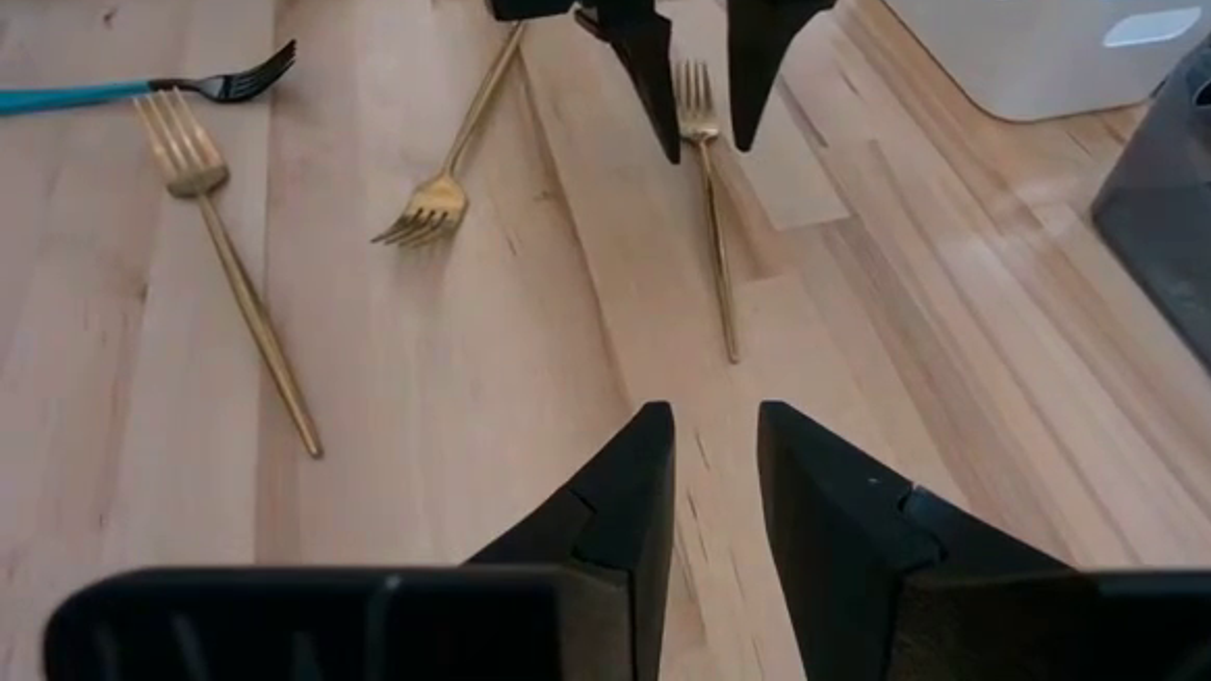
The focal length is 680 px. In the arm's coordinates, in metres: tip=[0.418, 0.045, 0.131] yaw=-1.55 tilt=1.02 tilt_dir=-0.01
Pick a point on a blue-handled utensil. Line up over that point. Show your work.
Blue-handled utensil: at (229, 88)
Where the gripper would land: (674, 631)
Offset right in the picture ≈ -0.235 m
Offset up in the picture ≈ 0.257 m
Picture right, in the arm's axes = (cos(yaw), sin(yaw)) = (cos(-1.55), sin(-1.55)) = (0.021, -1.000)
Picture up, in the arm's axes = (-sin(yaw), cos(yaw)) = (1.000, 0.021)
Move = offset right × picture right + offset up × picture up = -0.235 × (0.021, -1.000) + 0.257 × (1.000, 0.021) = (0.252, 0.240) m
Goal = tip + move = (0.418, 0.045) + (0.252, 0.240) = (0.670, 0.285) m
Distance to move = √(0.252² + 0.240²) = 0.348 m
Lined up before the move (within 0.02 m)? 0.348 ≥ 0.02, so no
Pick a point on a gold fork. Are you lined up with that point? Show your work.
Gold fork: at (700, 125)
Where the gripper would land: (674, 631)
Offset right in the picture ≈ 0.015 m
Offset up in the picture ≈ 0.253 m
Picture right, in the arm's axes = (cos(yaw), sin(yaw)) = (cos(-1.55), sin(-1.55)) = (0.021, -1.000)
Picture up, in the arm's axes = (-sin(yaw), cos(yaw)) = (1.000, 0.021)
Move = offset right × picture right + offset up × picture up = 0.015 × (0.021, -1.000) + 0.253 × (1.000, 0.021) = (0.253, -0.010) m
Goal = tip + move = (0.418, 0.045) + (0.253, -0.010) = (0.671, 0.035) m
Distance to move = √(0.253² + (-0.010)²) = 0.253 m
Lined up (within 0.02 m)? 0.253 ≥ 0.02, so no
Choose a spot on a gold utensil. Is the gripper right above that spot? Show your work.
Gold utensil: at (182, 146)
Where the gripper would land: (674, 631)
Offset right in the picture ≈ -0.238 m
Offset up in the picture ≈ 0.208 m
Picture right, in the arm's axes = (cos(yaw), sin(yaw)) = (cos(-1.55), sin(-1.55)) = (0.021, -1.000)
Picture up, in the arm's axes = (-sin(yaw), cos(yaw)) = (1.000, 0.021)
Move = offset right × picture right + offset up × picture up = -0.238 × (0.021, -1.000) + 0.208 × (1.000, 0.021) = (0.203, 0.242) m
Goal = tip + move = (0.418, 0.045) + (0.203, 0.242) = (0.621, 0.287) m
Distance to move = √(0.203² + 0.242²) = 0.316 m
Lined up (within 0.02 m)? 0.316 ≥ 0.02, so no
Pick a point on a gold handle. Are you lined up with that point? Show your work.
Gold handle: at (256, 317)
Where the gripper would land: (674, 631)
Offset right in the picture ≈ -0.171 m
Offset up in the picture ≈ 0.113 m
Picture right, in the arm's axes = (cos(yaw), sin(yaw)) = (cos(-1.55), sin(-1.55)) = (0.021, -1.000)
Picture up, in the arm's axes = (-sin(yaw), cos(yaw)) = (1.000, 0.021)
Move = offset right × picture right + offset up × picture up = -0.171 × (0.021, -1.000) + 0.113 × (1.000, 0.021) = (0.109, 0.173) m
Goal = tip + move = (0.418, 0.045) + (0.109, 0.173) = (0.527, 0.218) m
Distance to move = √(0.109² + 0.173²) = 0.204 m
Lined up (within 0.02 m)? 0.204 ≥ 0.02, so no
